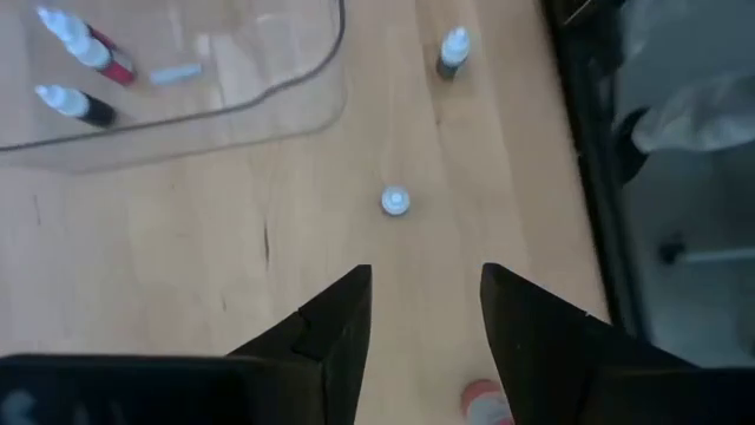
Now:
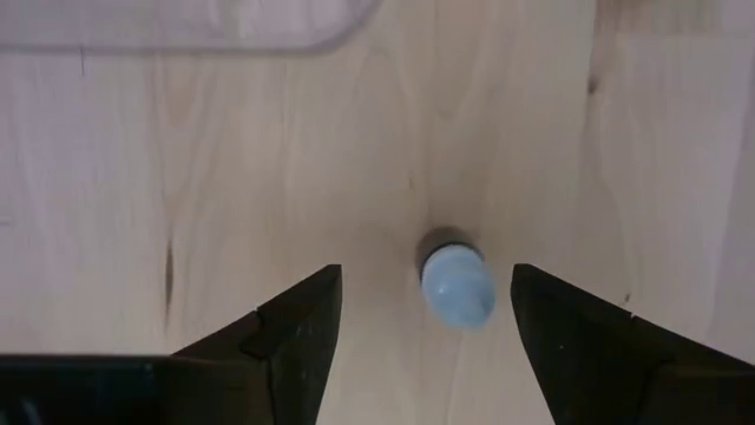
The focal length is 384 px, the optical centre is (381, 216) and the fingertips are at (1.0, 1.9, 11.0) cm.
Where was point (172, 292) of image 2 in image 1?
[269, 255]
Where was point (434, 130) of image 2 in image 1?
[377, 150]
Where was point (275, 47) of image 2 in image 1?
[304, 131]
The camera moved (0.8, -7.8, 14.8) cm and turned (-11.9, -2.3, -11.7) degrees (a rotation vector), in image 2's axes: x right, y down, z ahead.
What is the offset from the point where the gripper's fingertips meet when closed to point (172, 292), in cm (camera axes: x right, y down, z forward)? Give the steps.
Match in image 1: (269, 255)
Lens distortion: small
With the camera's turn undone = (269, 255) rotated by (11.9, 2.3, 11.7) degrees = (287, 154)
Parallax in y = 154 - 292 = -138 px
Pixels from centre = 154 - 216 = -62 px
Depth = (focal length × move down - pixels from centre × move ahead) / parallax = (384 × (-7.8) - (-62) × 14.8) / (-138) = (-2995.2 - (-917.6)) / (-138) = -2077.6 / (-138) = 15.1 cm
Right of the camera = (x - centre x) × depth / focal length = (172 - 381) × 15.1 / 384 = -8.2 cm
Down from the camera = (y - centre y) × depth / focal length = (292 - 216) × 15.1 / 384 = 3.0 cm
Offset = (right, down, depth) - fingertips = (-8.2, 3.0, 15.1) - (1.0, 1.9, 11.0) = (-9.2, 1.1, 4.1) cm
If I closed now, would that point be between the fingertips? no
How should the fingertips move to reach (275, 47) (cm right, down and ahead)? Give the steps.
Match in image 1: (304, 131)
Lens distortion: small
With the camera's turn undone = (304, 131) rotated by (11.9, 2.3, 11.7) degrees = (343, 30)
Parallax in x = 343 - 275 = 68 px
Pixels from centre = 343 - 381 = -38 px
Depth = (focal length × move right - pixels from centre × move ahead) / parallax = (384 × 0.8 - (-38) × 14.8) / 68 = (307.2 - (-562.4)) / 68 = 869.6 / 68 = 12.8 cm
Right of the camera = (x - centre x) × depth / focal length = (275 - 381) × 12.8 / 384 = -3.5 cm
Down from the camera = (y - centre y) × depth / focal length = (47 - 216) × 12.8 / 384 = -5.6 cm
Offset = (right, down, depth) - fingertips = (-3.5, -5.6, 12.8) - (1.0, 1.9, 11.0) = (-4.5, -7.5, 1.8) cm
If I closed now, would that point be between the fingertips? no
